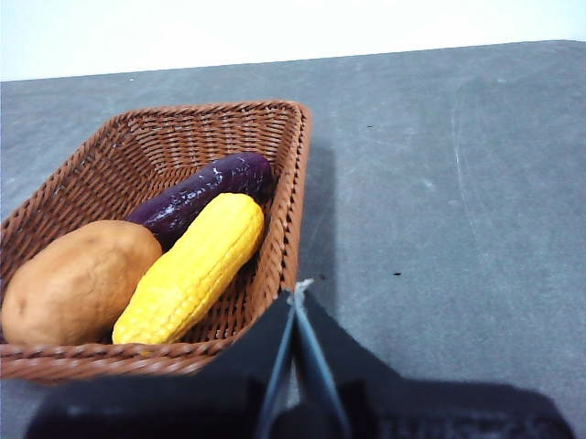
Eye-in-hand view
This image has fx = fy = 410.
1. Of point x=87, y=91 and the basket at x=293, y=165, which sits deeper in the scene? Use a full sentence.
Checking point x=87, y=91 against the basket at x=293, y=165, the farther from the camera turns out to be point x=87, y=91.
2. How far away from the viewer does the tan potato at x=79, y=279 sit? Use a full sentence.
The estimated depth of the tan potato at x=79, y=279 from the camera is 222 mm.
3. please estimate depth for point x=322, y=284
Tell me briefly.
The distance from the camera to point x=322, y=284 is 294 mm.
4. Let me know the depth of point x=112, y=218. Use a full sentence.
From where the picture was taken, point x=112, y=218 is about 356 mm away.
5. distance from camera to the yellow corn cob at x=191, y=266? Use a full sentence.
Relative to the camera, the yellow corn cob at x=191, y=266 sits at a depth of 241 mm.
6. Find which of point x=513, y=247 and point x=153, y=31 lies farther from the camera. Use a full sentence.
Between point x=513, y=247 and point x=153, y=31, the greater distance from the camera belongs to point x=153, y=31.
